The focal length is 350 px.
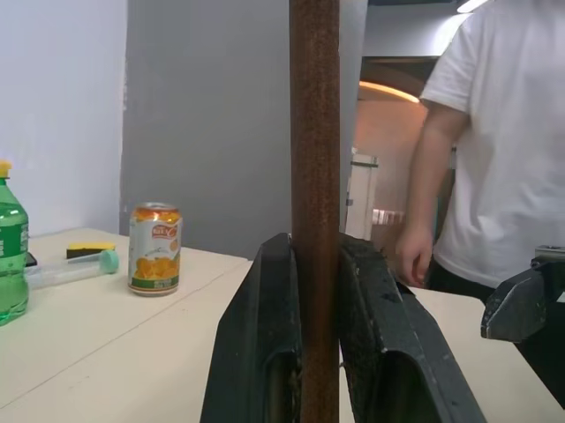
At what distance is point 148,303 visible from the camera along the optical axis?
0.415m

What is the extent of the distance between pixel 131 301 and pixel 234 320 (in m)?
0.400

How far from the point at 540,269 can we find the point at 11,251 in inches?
16.50

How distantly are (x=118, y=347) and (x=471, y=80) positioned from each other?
73.0 cm

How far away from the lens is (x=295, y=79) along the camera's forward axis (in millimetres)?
79

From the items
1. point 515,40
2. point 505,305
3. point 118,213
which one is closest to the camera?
point 505,305

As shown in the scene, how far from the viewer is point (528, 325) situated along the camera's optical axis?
16.4 cm

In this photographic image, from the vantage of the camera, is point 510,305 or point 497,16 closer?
point 510,305

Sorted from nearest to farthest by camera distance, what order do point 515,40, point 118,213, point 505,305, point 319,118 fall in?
1. point 319,118
2. point 505,305
3. point 515,40
4. point 118,213

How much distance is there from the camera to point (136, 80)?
0.819m

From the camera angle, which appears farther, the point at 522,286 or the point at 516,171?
the point at 516,171

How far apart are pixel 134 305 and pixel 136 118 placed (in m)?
0.568

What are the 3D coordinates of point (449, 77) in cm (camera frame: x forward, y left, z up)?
(68.5, -33.0, 27.1)

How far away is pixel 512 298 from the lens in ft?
0.510

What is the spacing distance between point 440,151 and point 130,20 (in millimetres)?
755

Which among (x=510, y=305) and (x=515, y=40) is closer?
(x=510, y=305)

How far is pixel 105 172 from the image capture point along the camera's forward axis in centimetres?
82.1

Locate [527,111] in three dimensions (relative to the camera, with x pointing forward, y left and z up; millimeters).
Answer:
(608, -431, 180)

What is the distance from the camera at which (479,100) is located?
65.4cm

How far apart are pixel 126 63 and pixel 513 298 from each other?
0.908 metres

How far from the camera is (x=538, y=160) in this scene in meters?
0.609

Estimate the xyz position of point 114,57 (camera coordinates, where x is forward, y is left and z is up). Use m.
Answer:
(0.786, 0.386, 0.356)

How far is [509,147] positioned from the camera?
62.8 cm
